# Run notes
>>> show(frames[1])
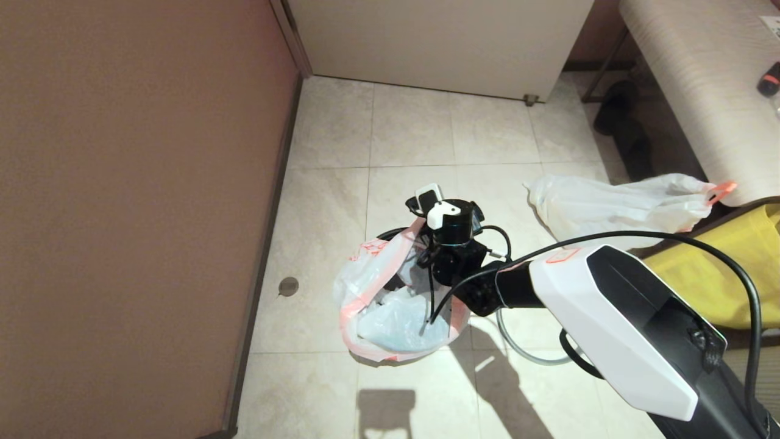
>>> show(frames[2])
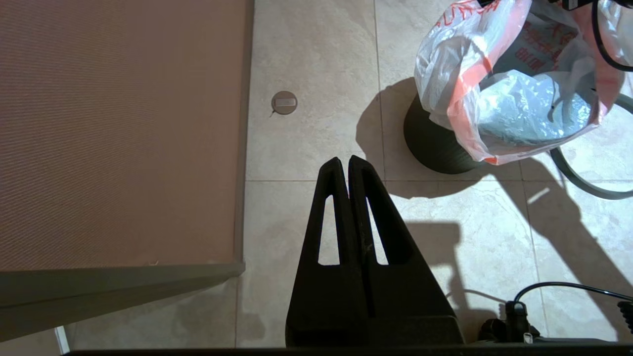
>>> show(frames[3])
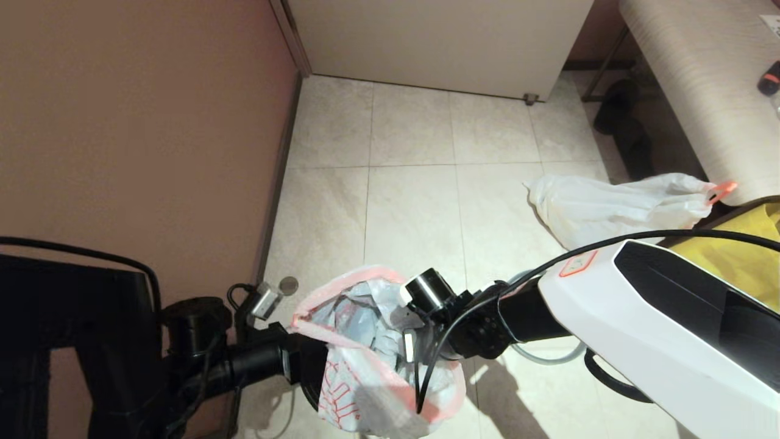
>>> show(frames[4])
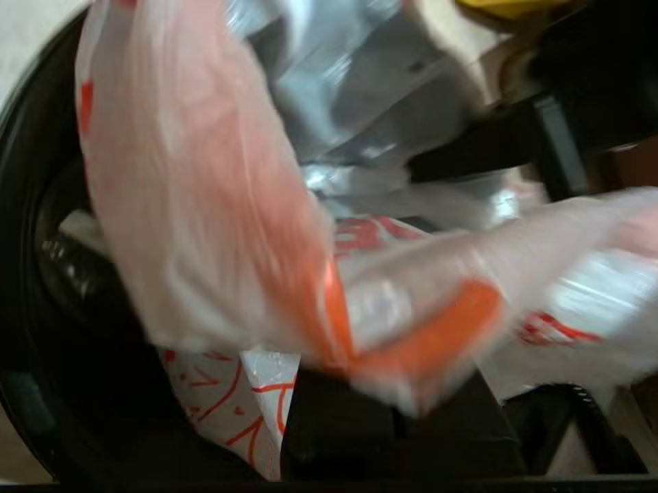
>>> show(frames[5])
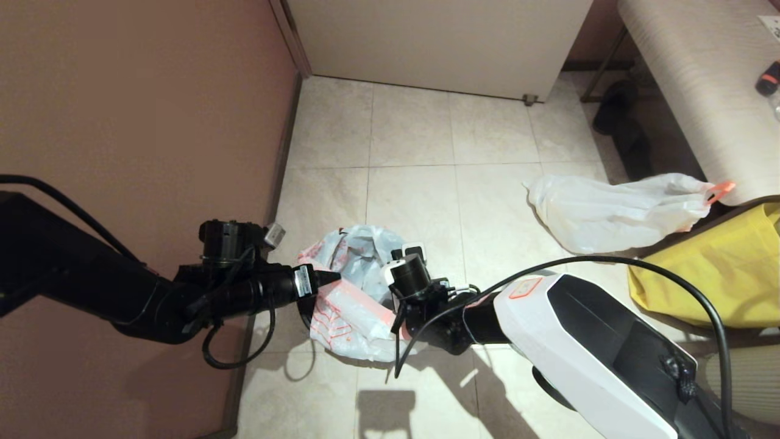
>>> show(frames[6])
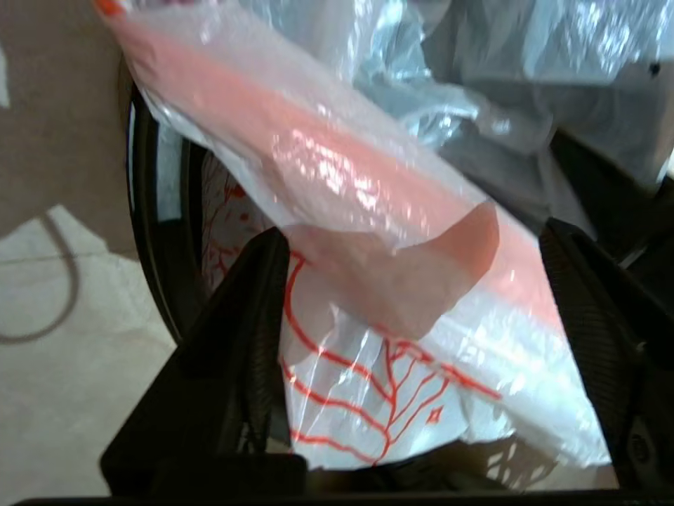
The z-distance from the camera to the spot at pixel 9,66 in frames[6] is 34.4 cm.
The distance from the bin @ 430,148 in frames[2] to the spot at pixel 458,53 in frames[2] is 25.5 cm.
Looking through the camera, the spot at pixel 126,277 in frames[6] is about 42.1 cm away.
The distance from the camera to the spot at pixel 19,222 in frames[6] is 38.2 cm.
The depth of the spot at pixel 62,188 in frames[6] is 38.1 cm.
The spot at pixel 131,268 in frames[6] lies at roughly 42.0 cm from the camera.
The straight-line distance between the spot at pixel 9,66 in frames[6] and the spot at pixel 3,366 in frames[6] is 24.6 cm.
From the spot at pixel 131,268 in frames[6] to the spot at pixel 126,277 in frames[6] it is 1.0 cm.
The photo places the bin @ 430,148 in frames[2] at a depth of 64.9 cm.
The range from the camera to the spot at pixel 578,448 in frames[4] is 38.3 cm.
